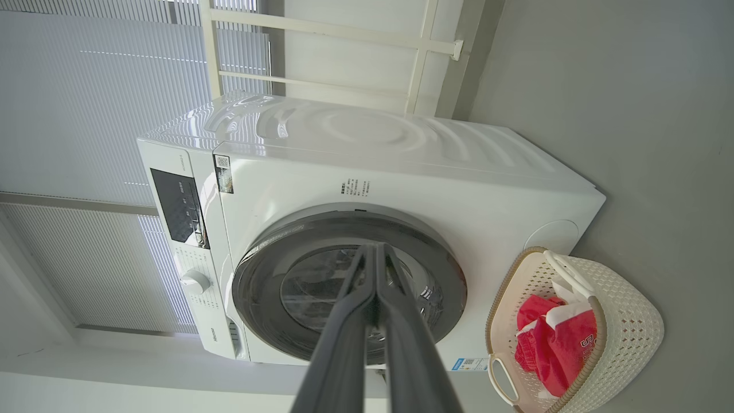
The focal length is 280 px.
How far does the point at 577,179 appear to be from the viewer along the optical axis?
588 mm

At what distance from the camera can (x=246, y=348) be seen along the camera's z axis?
26.71 inches

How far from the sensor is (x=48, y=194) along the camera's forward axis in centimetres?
151.2

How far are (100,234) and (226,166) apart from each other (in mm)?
1761

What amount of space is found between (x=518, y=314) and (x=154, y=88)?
1.72 meters

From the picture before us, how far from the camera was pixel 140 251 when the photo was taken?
167.7cm

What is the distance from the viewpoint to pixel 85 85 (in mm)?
1283

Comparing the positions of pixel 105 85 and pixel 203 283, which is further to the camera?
pixel 105 85

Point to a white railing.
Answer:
(343, 34)

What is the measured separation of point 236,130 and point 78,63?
141.6 centimetres

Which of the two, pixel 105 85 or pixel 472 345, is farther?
pixel 105 85

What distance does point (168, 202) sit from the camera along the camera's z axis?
0.51 m

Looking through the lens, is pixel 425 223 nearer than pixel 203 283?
Yes

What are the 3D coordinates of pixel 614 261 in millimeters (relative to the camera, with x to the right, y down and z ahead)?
(473, 64, 524)

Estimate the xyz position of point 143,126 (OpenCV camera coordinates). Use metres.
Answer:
(-1.118, -0.510, 1.385)

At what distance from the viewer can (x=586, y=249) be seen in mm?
598

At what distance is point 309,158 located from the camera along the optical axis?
19.25 inches

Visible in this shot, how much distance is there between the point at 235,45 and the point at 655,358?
1518 mm

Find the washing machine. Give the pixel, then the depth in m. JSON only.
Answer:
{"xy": [367, 167], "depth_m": 0.483}
